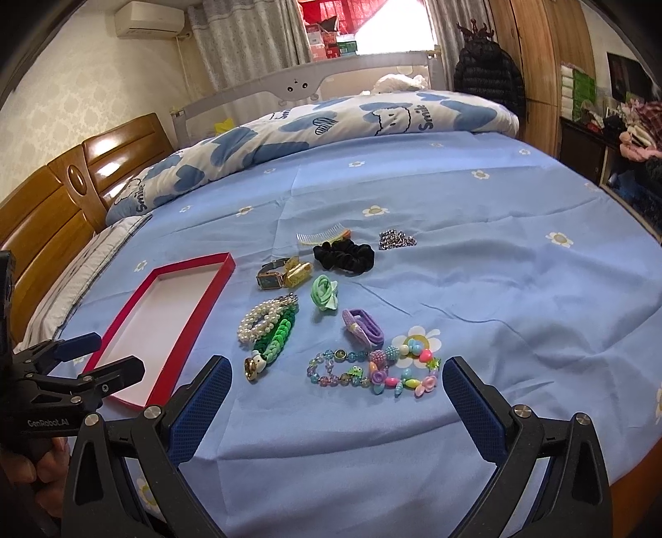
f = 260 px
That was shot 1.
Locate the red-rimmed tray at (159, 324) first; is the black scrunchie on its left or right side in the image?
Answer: right
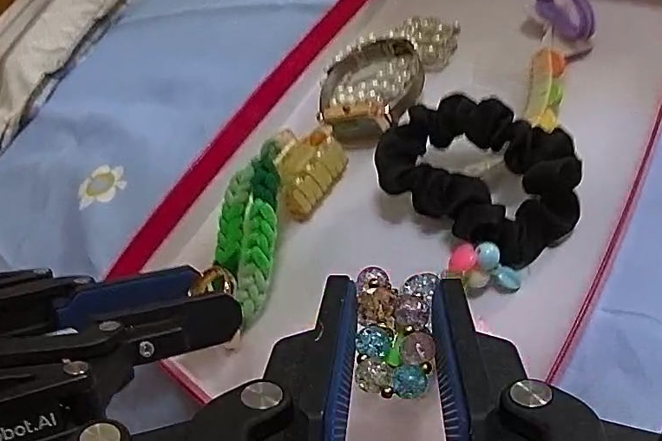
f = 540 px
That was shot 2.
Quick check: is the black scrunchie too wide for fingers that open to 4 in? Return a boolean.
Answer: false
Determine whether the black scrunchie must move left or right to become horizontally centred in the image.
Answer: left
